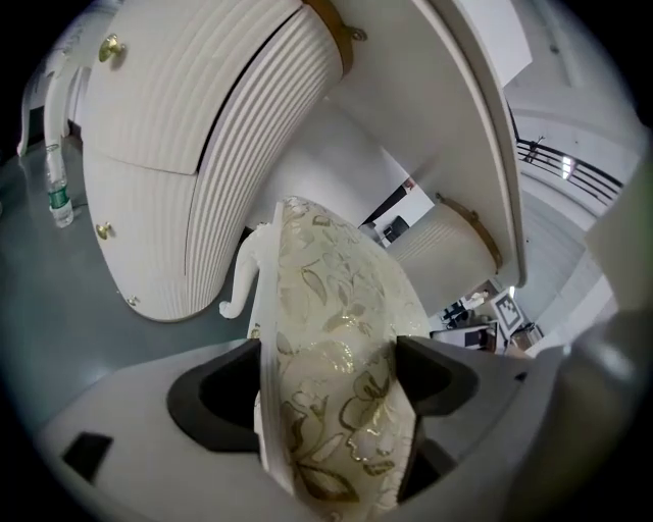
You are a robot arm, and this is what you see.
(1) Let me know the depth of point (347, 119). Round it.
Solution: around 41 centimeters
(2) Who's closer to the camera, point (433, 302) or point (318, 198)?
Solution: point (433, 302)
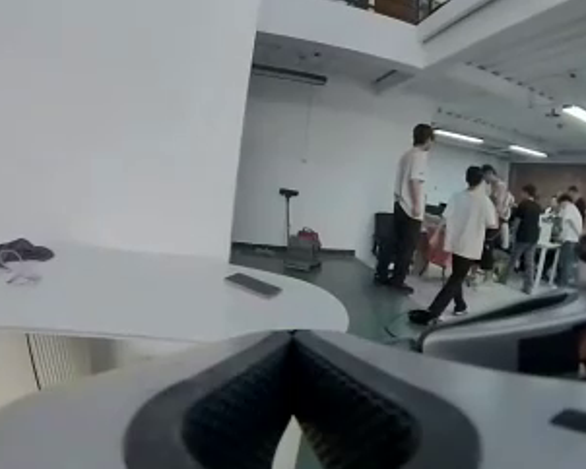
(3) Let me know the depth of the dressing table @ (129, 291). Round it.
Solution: around 86 centimeters
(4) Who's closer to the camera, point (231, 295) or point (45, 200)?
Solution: point (231, 295)
